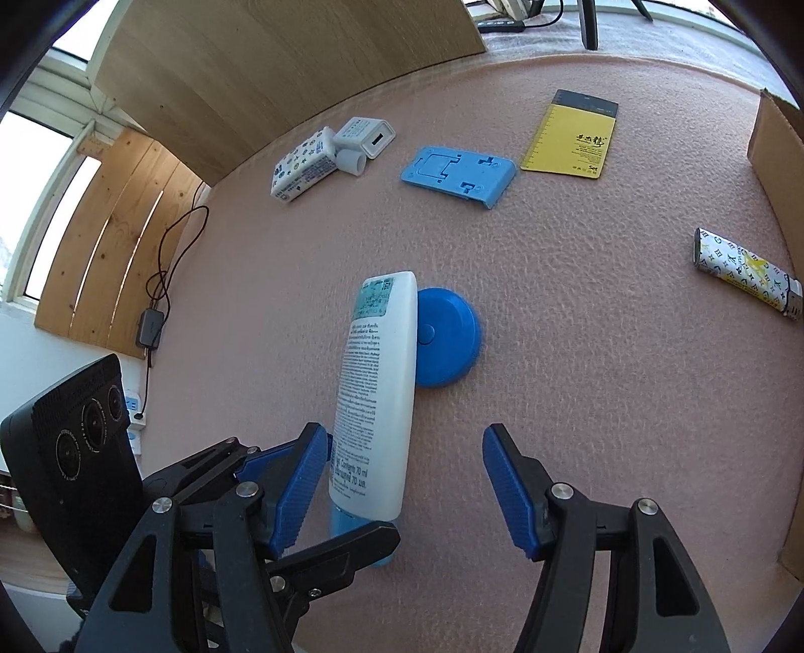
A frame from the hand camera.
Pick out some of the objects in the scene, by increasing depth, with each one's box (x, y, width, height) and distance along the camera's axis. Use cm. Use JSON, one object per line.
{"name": "white plastic bottle", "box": [329, 271, 89, 264], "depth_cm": 12.7}
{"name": "yellow notepad", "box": [521, 90, 97, 88], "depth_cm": 14.2}
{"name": "blue round disc", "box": [416, 288, 65, 99], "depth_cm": 14.5}
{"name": "blue plastic case", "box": [401, 146, 115, 63], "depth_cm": 16.1}
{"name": "white power adapter", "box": [333, 117, 62, 43], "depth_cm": 20.9}
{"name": "white patterned box", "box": [271, 127, 66, 75], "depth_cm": 23.1}

